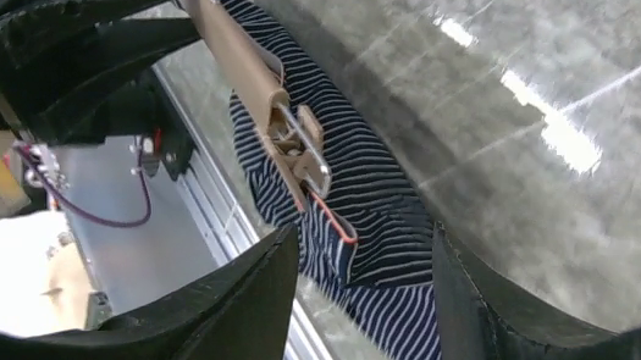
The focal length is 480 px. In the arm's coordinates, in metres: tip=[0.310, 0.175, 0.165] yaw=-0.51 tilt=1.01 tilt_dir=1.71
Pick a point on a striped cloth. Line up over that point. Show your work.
Striped cloth: pixel (364, 237)
Spot straight below the gripper: (567, 183)
Offset right in the picture ≈ -0.088 m
Offset up in the picture ≈ -0.032 m
Picture right, in the arm's axes = (cos(yaw), sin(yaw)) = (cos(-0.51), sin(-0.51)) = (0.873, -0.488)
Picture up, in the arm's axes = (-sin(yaw), cos(yaw)) = (0.488, 0.873)
Move = offset right * picture right + offset up * picture up = -0.088 * (0.873, -0.488) + (-0.032) * (0.488, 0.873) = (-0.092, 0.015) m
New position = tip + move = (0.310, 0.175) + (-0.092, 0.015) = (0.218, 0.190) m
Length of the move = sqrt((-0.092)^2 + 0.015^2) = 0.093 m
Lined up before the move (within 0.02 m)? 0.093 >= 0.02, so no
